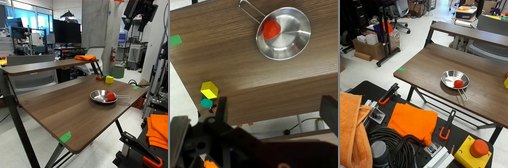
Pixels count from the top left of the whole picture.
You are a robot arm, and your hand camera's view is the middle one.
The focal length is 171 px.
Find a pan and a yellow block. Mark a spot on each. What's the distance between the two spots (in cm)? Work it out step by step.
Pan: at (290, 38), depth ≈ 45.1 cm
Yellow block: at (209, 90), depth ≈ 51.1 cm
Difference across the image ≈ 26.6 cm
Depth difference = 51.1 - 45.1 = 6.0 cm
Total distance = sqrt(difference across the image^2 + depth difference^2) = sqrt(26.6^2 + 6.0^2) = 27.3 cm
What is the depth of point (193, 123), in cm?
166.7
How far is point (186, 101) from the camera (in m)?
1.465
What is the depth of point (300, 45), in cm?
45.2
